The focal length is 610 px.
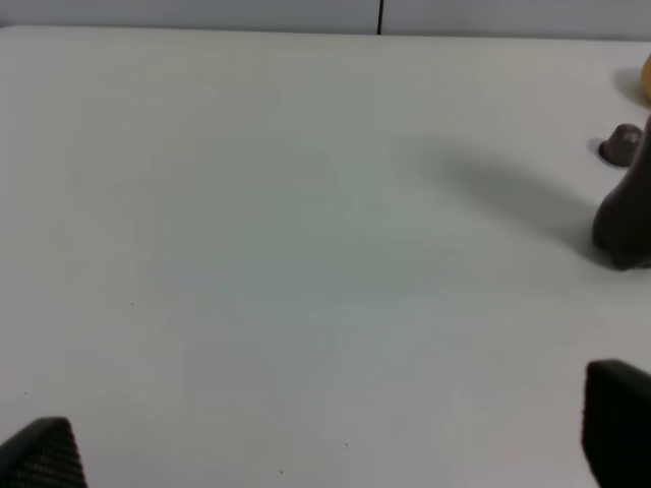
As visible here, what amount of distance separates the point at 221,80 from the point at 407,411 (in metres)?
0.355

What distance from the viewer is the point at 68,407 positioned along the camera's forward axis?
344mm

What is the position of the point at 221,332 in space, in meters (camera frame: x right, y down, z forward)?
(-0.068, 0.053, 0.379)

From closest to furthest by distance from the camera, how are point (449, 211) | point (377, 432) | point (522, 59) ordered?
point (377, 432) < point (449, 211) < point (522, 59)

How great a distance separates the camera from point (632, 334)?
1.293ft

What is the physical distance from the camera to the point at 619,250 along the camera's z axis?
0.420 metres

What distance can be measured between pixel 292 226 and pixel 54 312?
0.543 feet

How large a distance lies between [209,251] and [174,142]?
123 mm

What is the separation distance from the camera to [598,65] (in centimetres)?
63.5

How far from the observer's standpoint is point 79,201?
0.453m

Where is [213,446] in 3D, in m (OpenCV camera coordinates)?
(-0.063, 0.107, 0.332)

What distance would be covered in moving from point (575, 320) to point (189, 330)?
245 mm

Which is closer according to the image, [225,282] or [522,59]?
[225,282]

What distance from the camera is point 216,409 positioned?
1.133 ft

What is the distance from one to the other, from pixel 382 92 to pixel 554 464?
0.367 meters

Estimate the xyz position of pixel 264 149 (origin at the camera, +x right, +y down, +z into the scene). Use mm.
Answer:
(-54, -79, 504)

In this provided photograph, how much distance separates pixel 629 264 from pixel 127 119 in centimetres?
40.3

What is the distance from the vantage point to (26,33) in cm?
59.1

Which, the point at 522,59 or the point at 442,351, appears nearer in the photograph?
the point at 442,351

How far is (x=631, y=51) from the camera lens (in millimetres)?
646

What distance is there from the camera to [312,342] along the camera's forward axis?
0.378 m

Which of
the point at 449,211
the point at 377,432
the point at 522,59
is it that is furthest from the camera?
the point at 522,59

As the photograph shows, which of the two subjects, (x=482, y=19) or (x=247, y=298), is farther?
(x=482, y=19)
